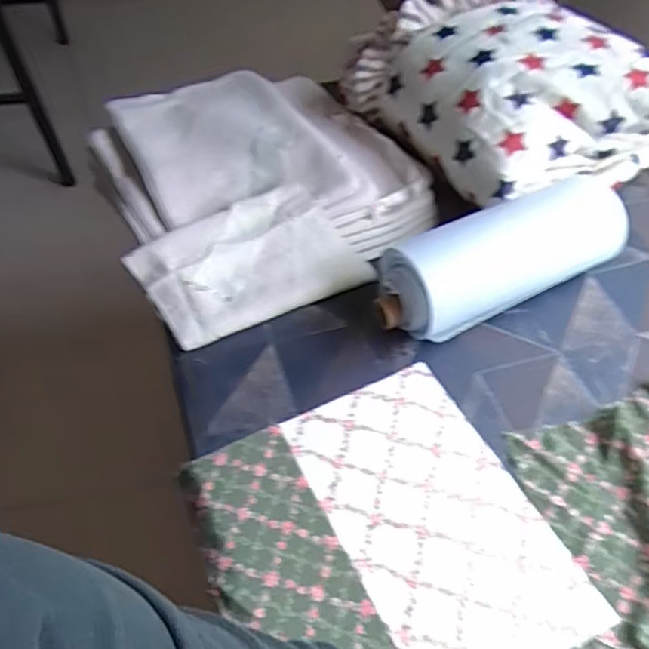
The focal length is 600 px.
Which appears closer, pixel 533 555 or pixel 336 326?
pixel 533 555

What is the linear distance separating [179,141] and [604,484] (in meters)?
0.881

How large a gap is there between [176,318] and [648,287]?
0.696 metres

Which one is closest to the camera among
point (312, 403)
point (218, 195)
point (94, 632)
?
point (94, 632)

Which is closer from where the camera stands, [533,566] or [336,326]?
[533,566]

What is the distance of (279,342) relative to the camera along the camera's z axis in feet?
2.713

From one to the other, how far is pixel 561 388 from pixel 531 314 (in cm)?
12.3

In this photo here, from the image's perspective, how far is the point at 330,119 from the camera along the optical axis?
1.104 meters

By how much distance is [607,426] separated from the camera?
72.7 cm

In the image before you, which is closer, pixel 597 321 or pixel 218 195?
pixel 597 321

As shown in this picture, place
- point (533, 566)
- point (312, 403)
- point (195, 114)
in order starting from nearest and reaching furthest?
point (533, 566)
point (312, 403)
point (195, 114)

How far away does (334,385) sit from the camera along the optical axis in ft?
2.535

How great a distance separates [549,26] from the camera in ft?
3.244

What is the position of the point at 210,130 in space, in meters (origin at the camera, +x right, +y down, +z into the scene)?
(-0.203, -0.345, 1.096)

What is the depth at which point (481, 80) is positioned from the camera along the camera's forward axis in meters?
0.939

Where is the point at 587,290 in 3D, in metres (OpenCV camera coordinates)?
(0.388, -0.049, 0.887)

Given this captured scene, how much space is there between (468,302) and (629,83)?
16.88 inches

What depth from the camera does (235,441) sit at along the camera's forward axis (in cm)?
72.5

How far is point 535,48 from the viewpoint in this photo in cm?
95.3

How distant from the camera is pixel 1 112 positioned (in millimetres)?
2203

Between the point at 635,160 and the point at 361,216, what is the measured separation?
48.3cm

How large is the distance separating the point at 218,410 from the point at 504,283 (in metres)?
0.437

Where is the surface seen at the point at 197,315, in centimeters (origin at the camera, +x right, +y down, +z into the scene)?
(-17.3, -1.2, 82.0)
